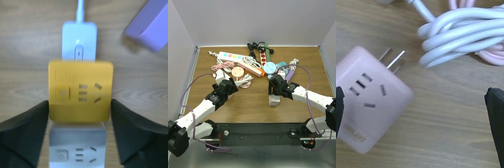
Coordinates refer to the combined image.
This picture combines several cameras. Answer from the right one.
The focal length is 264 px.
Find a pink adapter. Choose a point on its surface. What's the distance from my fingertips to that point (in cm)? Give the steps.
Where the fingertips would meet: at (415, 93), depth ≈ 14.9 cm
Pink adapter: at (364, 101), depth ≈ 17.9 cm
Ahead = object depth - fingertip depth = 17.9 - 14.9 = 3.0 cm
Right of the fingertips ≈ -3.6 cm
Down from the fingertips ≈ 0.9 cm
Distance = √(ahead² + right² + down²) = √(3.0² + (-3.6)² + 0.9²) = 4.8 cm
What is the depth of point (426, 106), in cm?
24.9
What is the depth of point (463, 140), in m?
0.258
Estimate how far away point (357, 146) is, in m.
0.178
